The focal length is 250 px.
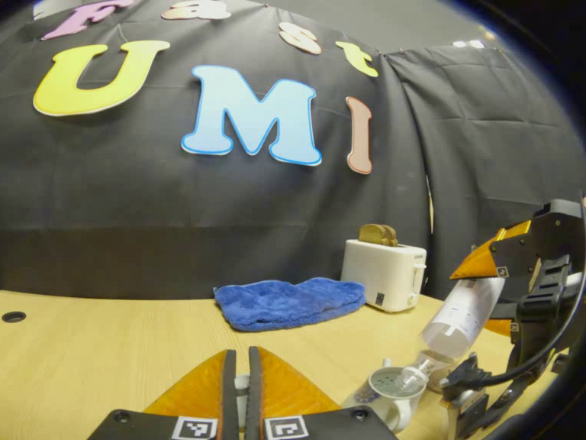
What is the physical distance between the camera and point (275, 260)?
66.3 cm

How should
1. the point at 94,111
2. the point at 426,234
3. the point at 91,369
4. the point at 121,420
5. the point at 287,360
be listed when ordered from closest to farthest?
1. the point at 121,420
2. the point at 91,369
3. the point at 287,360
4. the point at 94,111
5. the point at 426,234

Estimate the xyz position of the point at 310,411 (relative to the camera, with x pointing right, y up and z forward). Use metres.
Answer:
(0.012, -0.080, 0.065)

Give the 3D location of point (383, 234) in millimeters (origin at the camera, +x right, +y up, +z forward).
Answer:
(258, -38, 658)

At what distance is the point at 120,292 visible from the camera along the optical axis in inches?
17.71

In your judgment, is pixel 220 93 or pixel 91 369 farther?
pixel 220 93

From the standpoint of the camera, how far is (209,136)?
1.844 feet

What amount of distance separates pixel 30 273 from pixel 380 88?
1545 mm

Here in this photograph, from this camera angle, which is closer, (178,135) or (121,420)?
(121,420)

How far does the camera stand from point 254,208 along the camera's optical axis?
0.625 meters

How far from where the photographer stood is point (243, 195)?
0.610m

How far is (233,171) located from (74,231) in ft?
1.399

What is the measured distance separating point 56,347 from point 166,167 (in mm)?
491

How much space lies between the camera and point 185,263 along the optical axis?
0.533 metres

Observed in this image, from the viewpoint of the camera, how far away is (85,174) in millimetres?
399

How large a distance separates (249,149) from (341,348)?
1.854 ft

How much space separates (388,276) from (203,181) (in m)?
0.535

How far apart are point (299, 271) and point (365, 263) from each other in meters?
0.198

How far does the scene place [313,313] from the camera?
1.632 feet

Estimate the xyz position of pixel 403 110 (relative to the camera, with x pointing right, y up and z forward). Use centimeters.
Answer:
(58.8, 63.3, 103.8)

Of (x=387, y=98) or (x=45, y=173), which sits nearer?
(x=45, y=173)

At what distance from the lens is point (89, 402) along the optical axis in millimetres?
120

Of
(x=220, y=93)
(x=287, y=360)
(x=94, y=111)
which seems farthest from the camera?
(x=220, y=93)
